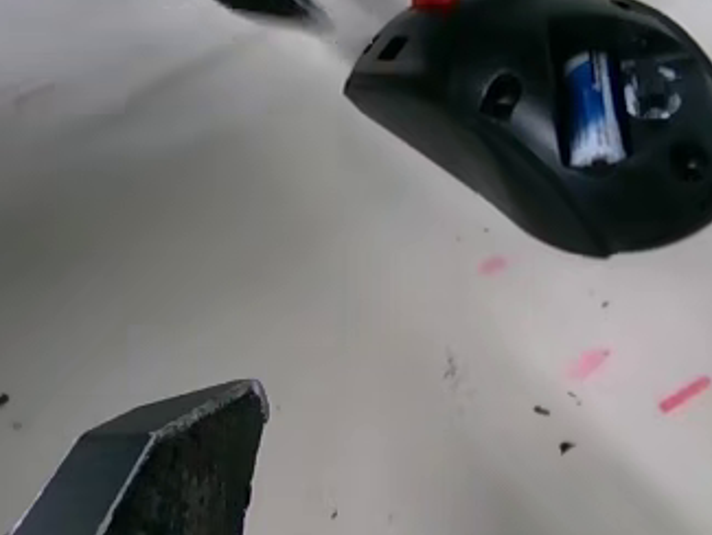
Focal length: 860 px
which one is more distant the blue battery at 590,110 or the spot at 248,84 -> spot at 248,84
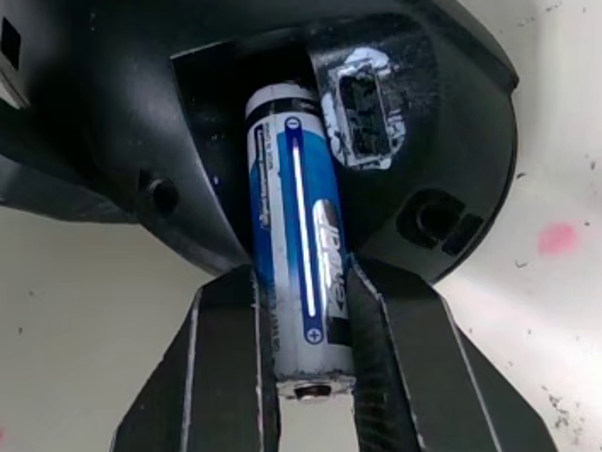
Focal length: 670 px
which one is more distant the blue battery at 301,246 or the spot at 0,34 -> spot at 0,34
